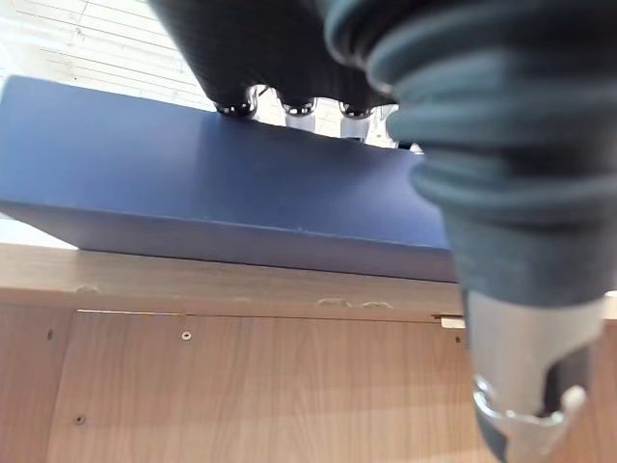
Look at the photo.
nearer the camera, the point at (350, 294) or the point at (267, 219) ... The point at (267, 219)
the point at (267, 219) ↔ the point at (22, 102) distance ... 8.5 centimeters
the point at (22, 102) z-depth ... 9.5 centimeters
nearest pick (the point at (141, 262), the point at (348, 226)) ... The point at (348, 226)
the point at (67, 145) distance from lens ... 9.4 centimeters
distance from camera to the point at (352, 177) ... 11.5 centimeters
